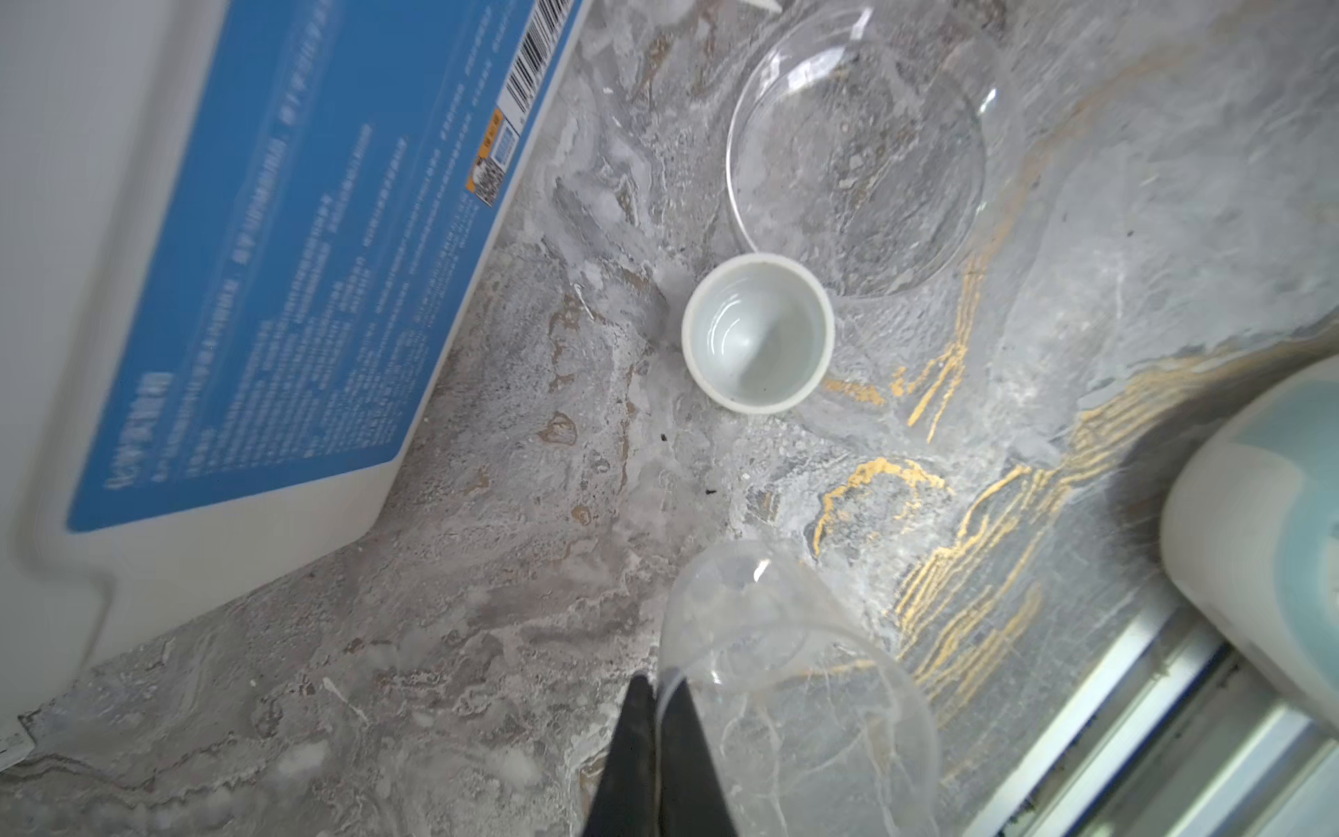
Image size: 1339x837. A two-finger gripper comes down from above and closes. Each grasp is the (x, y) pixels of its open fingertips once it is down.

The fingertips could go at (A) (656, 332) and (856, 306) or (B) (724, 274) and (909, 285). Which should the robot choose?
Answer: A

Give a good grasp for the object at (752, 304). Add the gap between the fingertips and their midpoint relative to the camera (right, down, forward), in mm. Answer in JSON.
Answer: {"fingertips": [[665, 325], [849, 365]], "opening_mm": 67, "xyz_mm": [36, -29, 169]}

